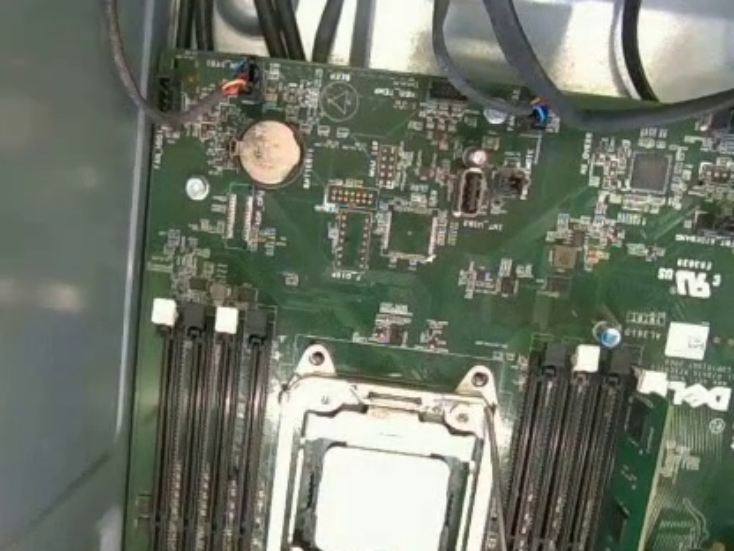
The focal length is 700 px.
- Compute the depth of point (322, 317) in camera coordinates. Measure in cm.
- 24.1 centimetres
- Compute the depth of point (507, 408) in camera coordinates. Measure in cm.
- 24.3 centimetres
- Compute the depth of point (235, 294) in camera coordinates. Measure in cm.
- 24.0 centimetres
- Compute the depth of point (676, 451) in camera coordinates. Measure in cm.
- 24.5 centimetres
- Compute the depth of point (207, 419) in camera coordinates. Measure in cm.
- 24.3 centimetres
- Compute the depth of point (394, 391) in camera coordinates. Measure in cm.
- 23.8 centimetres
